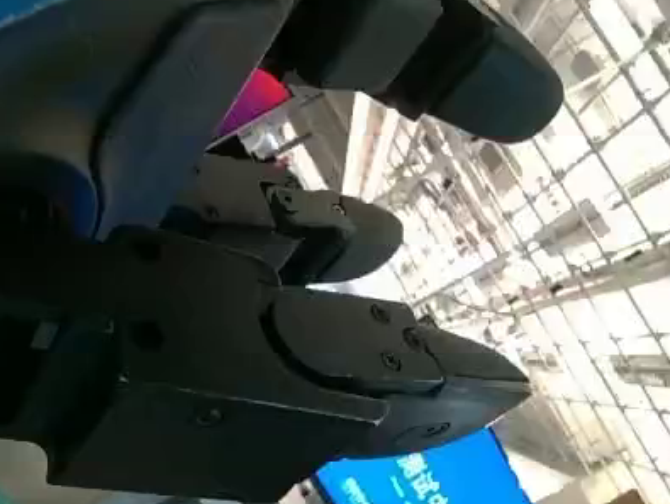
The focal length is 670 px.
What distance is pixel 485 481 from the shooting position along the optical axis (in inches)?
52.46

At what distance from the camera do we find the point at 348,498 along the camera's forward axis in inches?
48.58

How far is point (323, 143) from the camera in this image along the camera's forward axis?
4.653 meters

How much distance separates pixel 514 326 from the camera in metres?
5.510

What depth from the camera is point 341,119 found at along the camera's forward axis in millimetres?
4684
